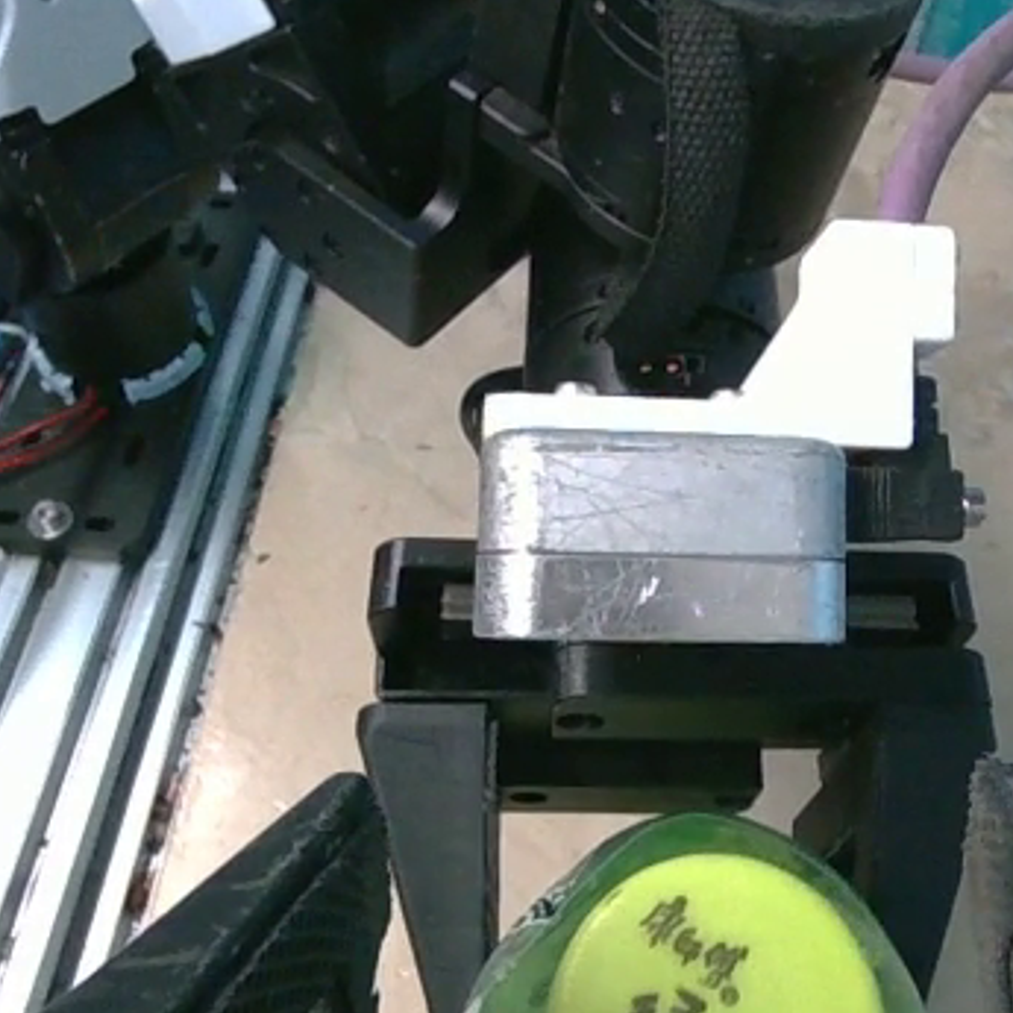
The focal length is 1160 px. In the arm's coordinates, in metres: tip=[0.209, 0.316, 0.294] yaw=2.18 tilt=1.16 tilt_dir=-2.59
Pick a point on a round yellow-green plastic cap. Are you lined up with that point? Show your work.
Round yellow-green plastic cap: at (714, 1002)
Where the gripper would land if it went straight down: (665, 867)
Gap right in the image ≈ 0.005 m
Gap up in the image ≈ -0.011 m
Image right, in the arm's axes = (cos(yaw), sin(yaw)) = (cos(2.18), sin(2.18)) = (-0.572, 0.820)
Image up, in the arm's axes = (-sin(yaw), cos(yaw)) = (-0.820, -0.572)
Move = gap right × image right + gap up × image up = 0.005 × (-0.572, 0.820) + (-0.011) × (-0.820, -0.572) = (0.006, 0.010) m
Goal = tip + move = (0.209, 0.316) + (0.006, 0.010) = (0.215, 0.326) m
Distance to move = √(0.006² + 0.010²) = 0.012 m
Lined up (within 0.02 m)? 0.012 < 0.02, so yes
